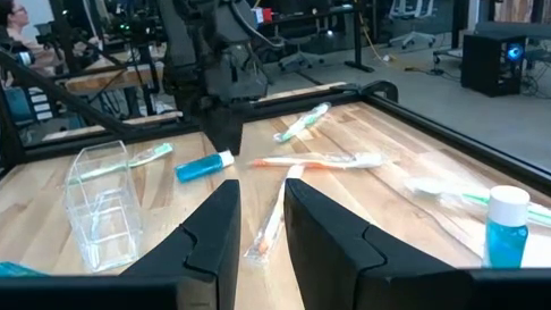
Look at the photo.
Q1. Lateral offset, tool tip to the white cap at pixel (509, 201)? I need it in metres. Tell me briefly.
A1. 0.171 m right, approximately.

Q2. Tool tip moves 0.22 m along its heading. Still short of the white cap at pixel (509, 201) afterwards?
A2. no

